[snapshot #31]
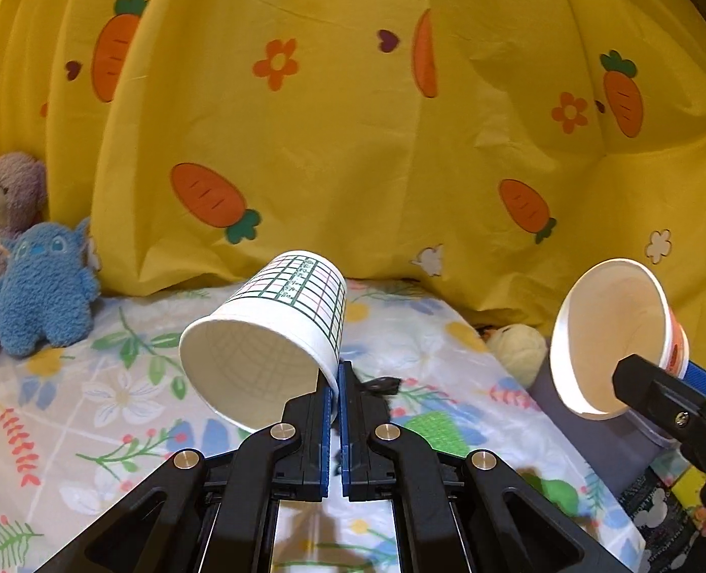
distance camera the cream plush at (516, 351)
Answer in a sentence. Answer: The cream plush at (516, 351) lies at roughly 0.460 metres from the camera.
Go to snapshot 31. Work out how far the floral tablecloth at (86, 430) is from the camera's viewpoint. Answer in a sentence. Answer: The scene depth at the floral tablecloth at (86, 430) is 0.192 metres.
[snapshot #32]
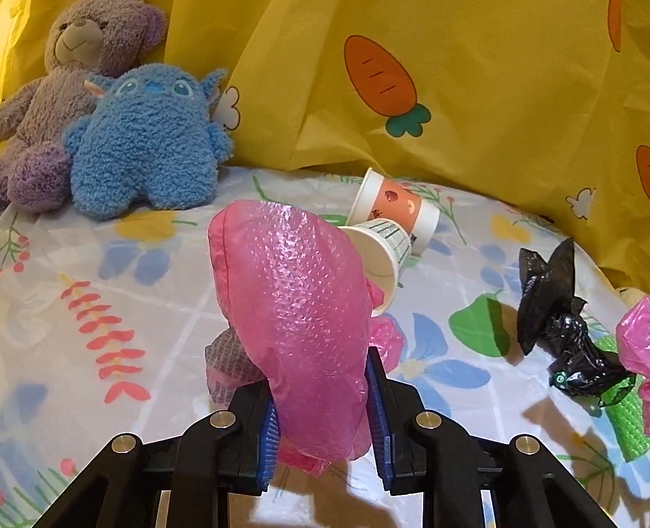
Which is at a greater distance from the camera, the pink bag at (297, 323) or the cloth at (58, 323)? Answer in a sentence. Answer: For the pink bag at (297, 323) versus the cloth at (58, 323), the deeper object is the cloth.
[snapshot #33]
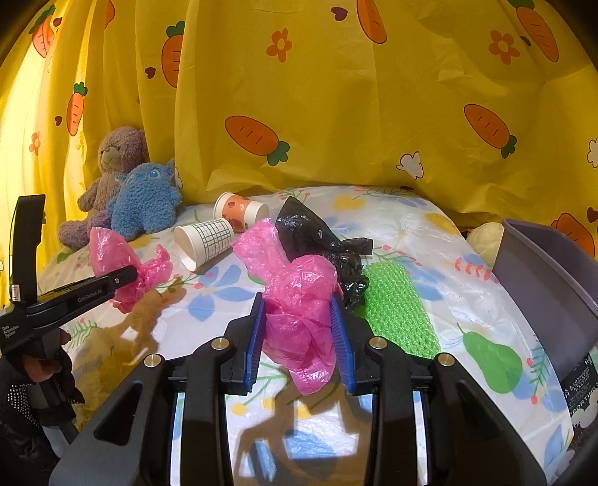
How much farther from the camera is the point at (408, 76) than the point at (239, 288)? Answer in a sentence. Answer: The point at (408, 76) is farther from the camera than the point at (239, 288) by 0.044 metres.
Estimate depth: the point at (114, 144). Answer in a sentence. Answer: The range from the camera to the point at (114, 144) is 0.454 metres.
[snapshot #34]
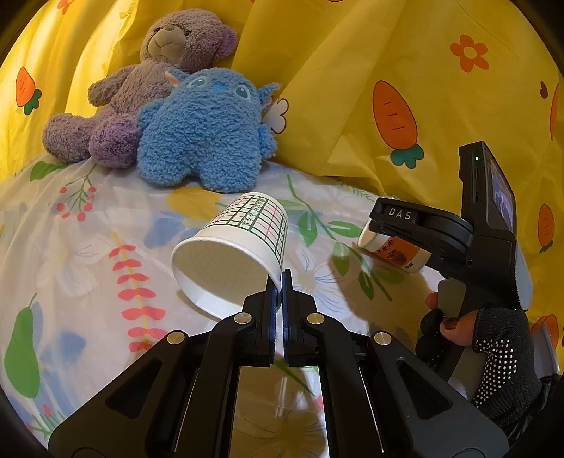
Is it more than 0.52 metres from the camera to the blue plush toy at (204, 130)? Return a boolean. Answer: False
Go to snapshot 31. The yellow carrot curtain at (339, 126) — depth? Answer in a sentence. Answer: Seen from the camera, the yellow carrot curtain at (339, 126) lies at a depth of 0.355 metres.
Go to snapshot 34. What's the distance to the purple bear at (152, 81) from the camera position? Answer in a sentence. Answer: The distance between the lens and the purple bear at (152, 81) is 0.262 metres.
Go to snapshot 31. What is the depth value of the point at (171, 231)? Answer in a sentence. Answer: The estimated depth of the point at (171, 231) from the camera is 0.405 metres.
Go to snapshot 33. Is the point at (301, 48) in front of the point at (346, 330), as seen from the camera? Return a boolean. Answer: False
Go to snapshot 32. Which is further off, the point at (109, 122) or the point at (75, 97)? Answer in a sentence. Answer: Comparing how far the point at (109, 122) and the point at (75, 97) are from the camera, the farther is the point at (75, 97).
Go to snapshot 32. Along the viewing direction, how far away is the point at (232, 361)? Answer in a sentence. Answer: The point at (232, 361) lies at roughly 0.116 metres from the camera.
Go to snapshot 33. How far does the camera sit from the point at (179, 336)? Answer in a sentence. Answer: The z-distance from the camera to the point at (179, 336) is 0.215 metres.
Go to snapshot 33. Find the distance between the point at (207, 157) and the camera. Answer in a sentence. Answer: Looking through the camera, the point at (207, 157) is about 0.449 metres away.
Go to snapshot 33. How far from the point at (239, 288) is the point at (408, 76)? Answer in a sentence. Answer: distance from the point at (408, 76) to the point at (239, 288) is roughly 0.484 metres
